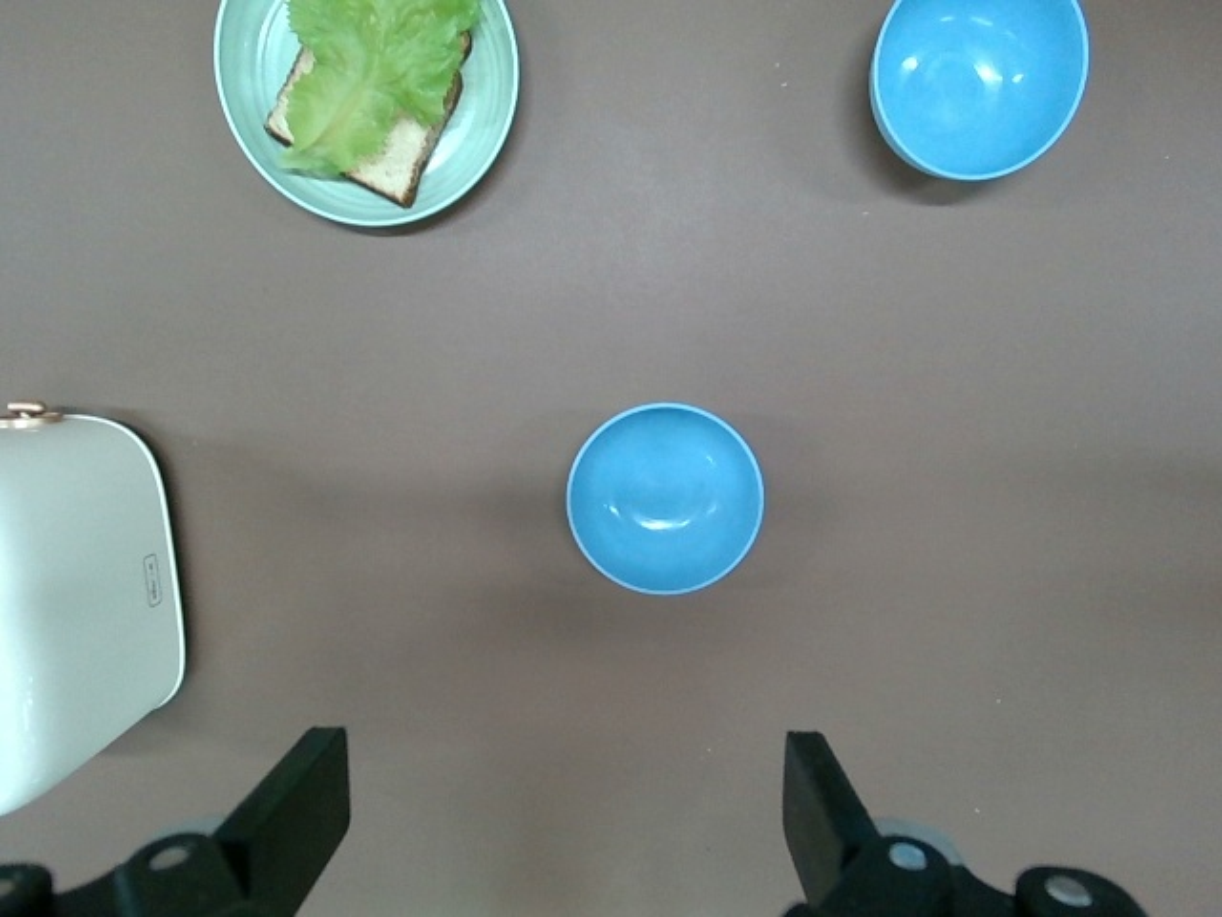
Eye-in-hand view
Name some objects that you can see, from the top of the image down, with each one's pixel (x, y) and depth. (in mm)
1. light green plate: [256, 48], 497 mm
2. green lettuce leaf: [379, 63], 478 mm
3. blue bowl: [961, 88], 499 mm
4. bread slice: [396, 174], 504 mm
5. blue bowl: [663, 497], 555 mm
6. white toaster: [92, 619], 465 mm

